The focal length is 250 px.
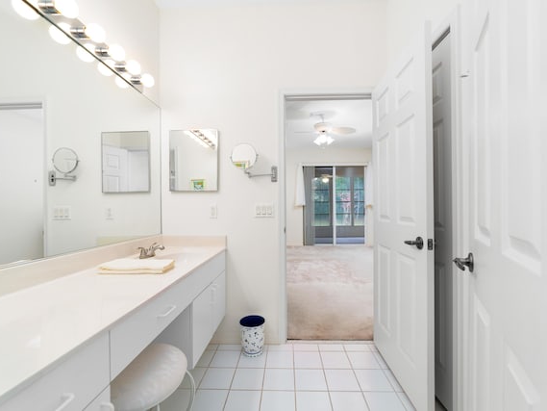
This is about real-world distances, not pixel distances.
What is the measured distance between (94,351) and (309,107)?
3336 mm

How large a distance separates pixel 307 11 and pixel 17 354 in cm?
243

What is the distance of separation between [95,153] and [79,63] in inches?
18.5

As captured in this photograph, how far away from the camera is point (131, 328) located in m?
0.84

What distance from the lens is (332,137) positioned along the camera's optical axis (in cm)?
502

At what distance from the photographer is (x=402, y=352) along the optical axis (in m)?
1.42

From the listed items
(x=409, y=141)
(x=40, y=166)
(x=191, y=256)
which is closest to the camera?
(x=40, y=166)

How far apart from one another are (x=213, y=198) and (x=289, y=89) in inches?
40.7

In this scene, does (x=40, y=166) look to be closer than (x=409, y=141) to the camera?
Yes

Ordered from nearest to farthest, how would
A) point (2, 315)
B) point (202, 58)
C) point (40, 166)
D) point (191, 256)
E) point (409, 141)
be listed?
point (2, 315)
point (40, 166)
point (409, 141)
point (191, 256)
point (202, 58)

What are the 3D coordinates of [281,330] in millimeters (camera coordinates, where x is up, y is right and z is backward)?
(-971, 62, -1961)

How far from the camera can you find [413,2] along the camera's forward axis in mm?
1501

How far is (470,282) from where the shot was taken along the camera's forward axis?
0.98m

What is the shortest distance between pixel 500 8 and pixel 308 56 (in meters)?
1.46

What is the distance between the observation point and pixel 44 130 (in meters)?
1.14

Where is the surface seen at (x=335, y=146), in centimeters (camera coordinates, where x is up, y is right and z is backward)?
(139, 146, -593)

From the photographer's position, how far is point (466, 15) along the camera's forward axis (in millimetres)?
998

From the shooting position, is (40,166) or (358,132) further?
(358,132)

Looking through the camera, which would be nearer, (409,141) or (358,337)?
(409,141)

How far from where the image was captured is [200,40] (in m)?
2.00

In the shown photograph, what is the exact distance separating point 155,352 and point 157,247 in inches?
28.6

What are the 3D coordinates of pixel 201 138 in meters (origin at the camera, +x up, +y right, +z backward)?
(0.53, -0.57, -2.00)

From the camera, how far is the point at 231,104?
1.99 meters
